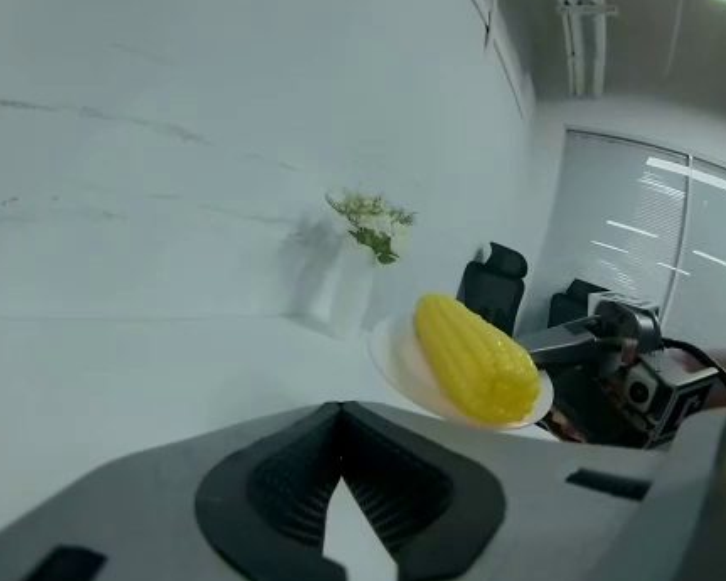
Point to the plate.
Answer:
(401, 369)

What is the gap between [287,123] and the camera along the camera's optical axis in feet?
1.416

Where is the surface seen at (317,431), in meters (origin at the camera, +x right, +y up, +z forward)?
(-0.016, -0.054, 0.089)

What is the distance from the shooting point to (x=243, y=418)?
0.826 ft

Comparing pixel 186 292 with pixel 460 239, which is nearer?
pixel 186 292

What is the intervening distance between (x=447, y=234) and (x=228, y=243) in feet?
3.065

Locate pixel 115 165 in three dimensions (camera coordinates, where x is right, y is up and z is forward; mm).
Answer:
(-363, 185, 250)

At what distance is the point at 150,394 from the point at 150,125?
15.28 inches

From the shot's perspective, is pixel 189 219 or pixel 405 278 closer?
pixel 189 219

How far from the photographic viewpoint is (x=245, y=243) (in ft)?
1.501

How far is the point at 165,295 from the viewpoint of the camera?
0.372 m

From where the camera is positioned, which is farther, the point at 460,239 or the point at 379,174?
the point at 460,239

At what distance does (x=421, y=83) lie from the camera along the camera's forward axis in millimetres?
672

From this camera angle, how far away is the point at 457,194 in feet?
3.461

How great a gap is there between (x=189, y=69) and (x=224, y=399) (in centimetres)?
50.4

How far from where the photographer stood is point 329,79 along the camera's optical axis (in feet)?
1.498

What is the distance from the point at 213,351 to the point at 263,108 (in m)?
0.442

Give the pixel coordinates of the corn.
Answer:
[477, 354]

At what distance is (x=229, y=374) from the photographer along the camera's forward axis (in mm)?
315
